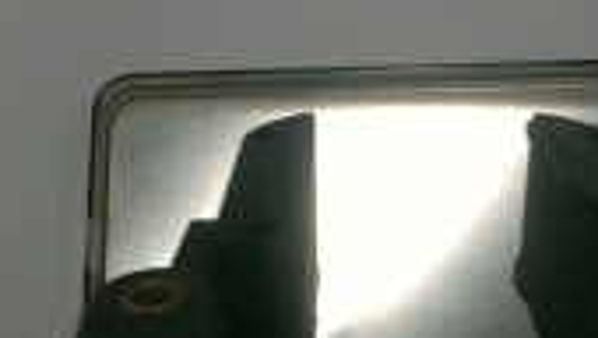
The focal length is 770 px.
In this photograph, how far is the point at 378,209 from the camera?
0.573 feet

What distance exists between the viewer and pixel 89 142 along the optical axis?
18.2 centimetres

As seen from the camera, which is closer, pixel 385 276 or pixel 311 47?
pixel 385 276

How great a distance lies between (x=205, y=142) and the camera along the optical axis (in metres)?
0.18

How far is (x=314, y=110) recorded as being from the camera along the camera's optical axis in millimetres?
184

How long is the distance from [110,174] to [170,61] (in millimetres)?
31

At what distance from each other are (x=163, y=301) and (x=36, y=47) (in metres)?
0.13

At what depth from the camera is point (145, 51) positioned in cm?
19.1

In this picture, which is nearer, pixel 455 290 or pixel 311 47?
pixel 455 290

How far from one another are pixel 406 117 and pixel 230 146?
4.2 centimetres

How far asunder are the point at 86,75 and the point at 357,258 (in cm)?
7.8

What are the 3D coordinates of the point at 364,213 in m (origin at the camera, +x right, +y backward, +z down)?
(0.015, -0.174, 0.010)

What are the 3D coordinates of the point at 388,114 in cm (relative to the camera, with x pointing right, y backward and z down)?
(2.2, -18.4, -1.3)

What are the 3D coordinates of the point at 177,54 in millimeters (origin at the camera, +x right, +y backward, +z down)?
(-28, -191, -27)

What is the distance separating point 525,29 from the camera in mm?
192

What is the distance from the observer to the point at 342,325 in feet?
0.54

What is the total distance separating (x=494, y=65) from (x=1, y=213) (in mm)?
120

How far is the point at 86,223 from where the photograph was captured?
0.574 feet

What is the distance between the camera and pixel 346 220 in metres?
0.17

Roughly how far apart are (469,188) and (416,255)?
0.068ft
